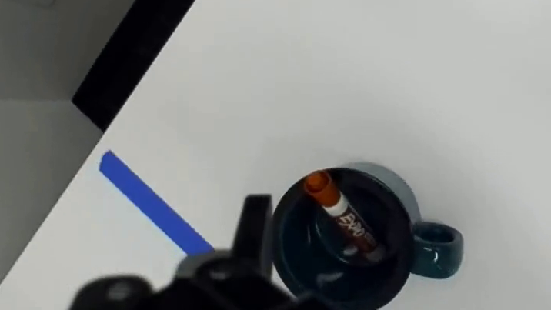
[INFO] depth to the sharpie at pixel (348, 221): 398 millimeters
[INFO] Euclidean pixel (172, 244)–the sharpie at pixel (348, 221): 198 millimeters
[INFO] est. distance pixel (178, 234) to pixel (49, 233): 141 millimeters
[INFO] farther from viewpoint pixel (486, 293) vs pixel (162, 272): pixel (162, 272)
